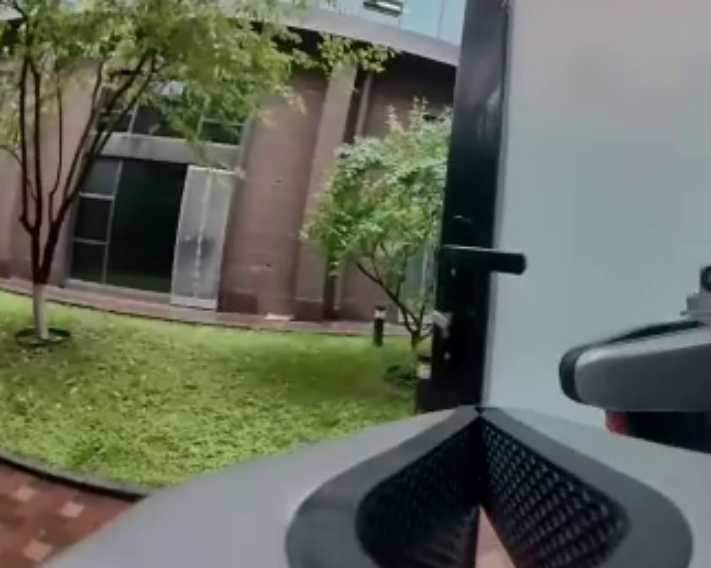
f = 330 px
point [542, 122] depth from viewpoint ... 44 cm
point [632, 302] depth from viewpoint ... 34 cm
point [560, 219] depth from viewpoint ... 43 cm
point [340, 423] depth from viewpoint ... 237 cm
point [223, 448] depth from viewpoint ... 195 cm
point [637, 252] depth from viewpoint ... 34 cm
